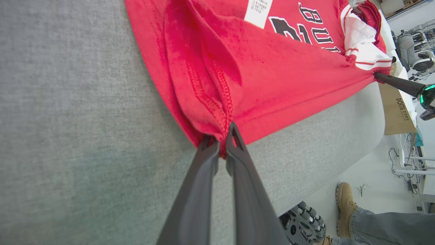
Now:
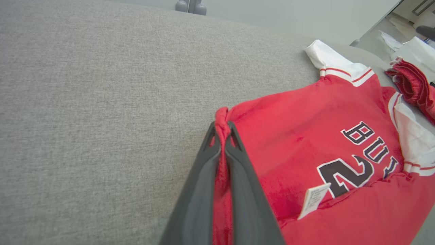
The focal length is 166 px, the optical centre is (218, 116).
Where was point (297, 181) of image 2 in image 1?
[248, 40]
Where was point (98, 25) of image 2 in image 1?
out of view
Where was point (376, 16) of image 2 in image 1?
out of view
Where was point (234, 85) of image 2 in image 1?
out of view
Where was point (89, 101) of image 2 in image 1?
out of view
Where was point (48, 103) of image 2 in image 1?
out of view
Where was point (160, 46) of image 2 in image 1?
out of view
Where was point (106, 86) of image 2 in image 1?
out of view
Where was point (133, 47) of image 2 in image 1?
out of view
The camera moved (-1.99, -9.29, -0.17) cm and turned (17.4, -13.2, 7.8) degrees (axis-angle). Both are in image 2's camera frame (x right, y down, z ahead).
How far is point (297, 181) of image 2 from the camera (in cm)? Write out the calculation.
In image 1: (248, 40)
Lens distortion: small
Corrected for the turn = (248, 40) rotated by (-17.4, 13.2, -7.8) degrees = (278, 87)
Parallax in y = 87 - 181 = -94 px
Pixels from centre = 87 - 116 = -29 px
Depth = (focal length × move down - pixels from centre × move ahead) / parallax = (166 × (-9.29) - (-29) × (-0.17)) / (-94) = (-1542.14 - 4.93) / (-94) = -1547.07 / (-94) = 16.5 cm
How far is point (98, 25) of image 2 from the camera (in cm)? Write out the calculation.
In image 1: out of view, so can't triangulate
Depth ≈ 19.9 cm
